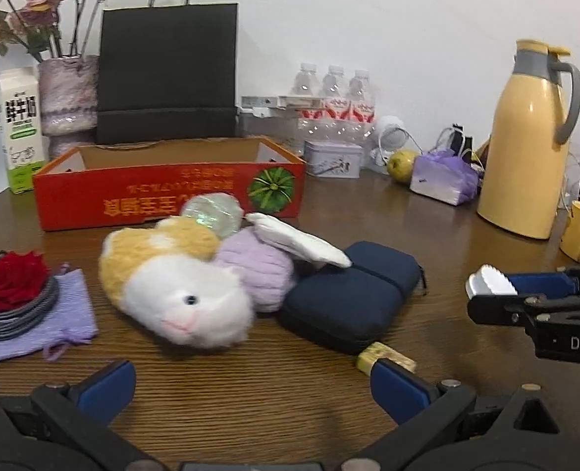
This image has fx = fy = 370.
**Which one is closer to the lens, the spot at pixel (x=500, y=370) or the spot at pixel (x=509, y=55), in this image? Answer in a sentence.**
Pretty sure it's the spot at pixel (x=500, y=370).

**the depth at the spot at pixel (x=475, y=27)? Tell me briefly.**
Roughly 78.0 cm.

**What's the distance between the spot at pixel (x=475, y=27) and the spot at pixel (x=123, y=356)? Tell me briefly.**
Looks like 104.8 cm.

